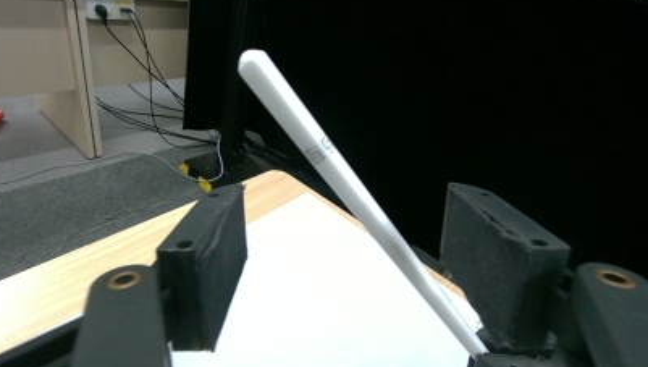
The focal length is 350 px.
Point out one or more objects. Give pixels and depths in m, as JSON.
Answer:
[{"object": "chopstick", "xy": [340, 178], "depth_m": 0.095}]

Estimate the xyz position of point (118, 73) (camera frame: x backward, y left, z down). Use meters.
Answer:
(-1.449, 0.864, -0.463)

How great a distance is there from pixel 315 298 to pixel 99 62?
1465 millimetres

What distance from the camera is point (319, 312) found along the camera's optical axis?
0.373m

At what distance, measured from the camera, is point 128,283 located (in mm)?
64

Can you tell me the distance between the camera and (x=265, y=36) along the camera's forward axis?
1365 millimetres

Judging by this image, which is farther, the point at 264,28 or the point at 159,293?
the point at 264,28

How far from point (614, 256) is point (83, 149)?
2022mm

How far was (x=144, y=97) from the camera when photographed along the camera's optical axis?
7.007 feet

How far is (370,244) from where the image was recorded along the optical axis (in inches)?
18.99

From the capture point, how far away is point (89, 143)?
1.523m

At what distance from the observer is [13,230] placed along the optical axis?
45.37 inches

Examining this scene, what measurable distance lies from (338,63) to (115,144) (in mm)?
1191

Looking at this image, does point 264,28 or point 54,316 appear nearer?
point 54,316

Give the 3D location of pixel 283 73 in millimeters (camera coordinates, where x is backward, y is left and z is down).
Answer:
(-1377, 159, -433)

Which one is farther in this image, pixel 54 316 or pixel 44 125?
pixel 44 125

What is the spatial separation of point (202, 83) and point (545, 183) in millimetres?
1303

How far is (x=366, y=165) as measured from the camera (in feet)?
4.269
